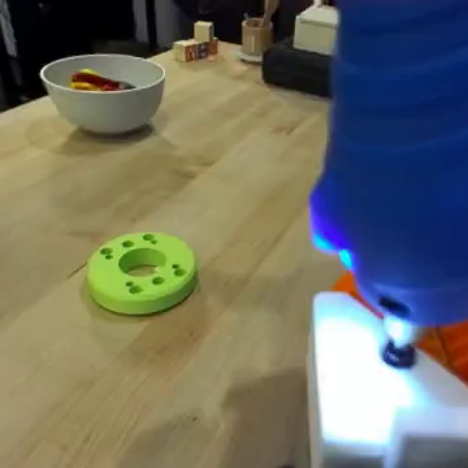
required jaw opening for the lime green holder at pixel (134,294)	85 mm
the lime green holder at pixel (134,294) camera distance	365 mm
